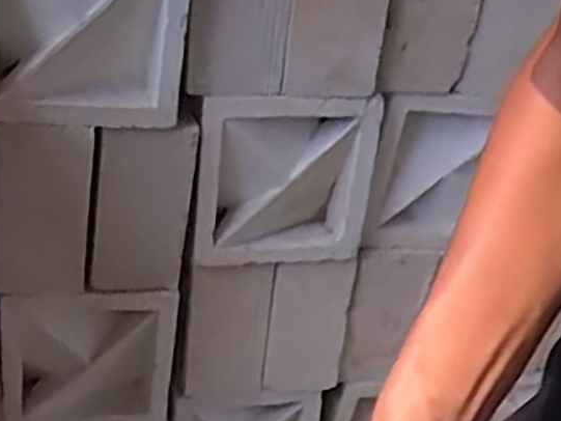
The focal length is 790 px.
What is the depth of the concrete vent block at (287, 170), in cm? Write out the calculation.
Edge pixels: (198, 178), (372, 178)
Physical size ≈ 19.7 cm
Size in pixels = 372 - 198 = 174 px
Depth = focal length × physical size / size in pixels = 790 × 19.7 / 174 = 89.4 cm
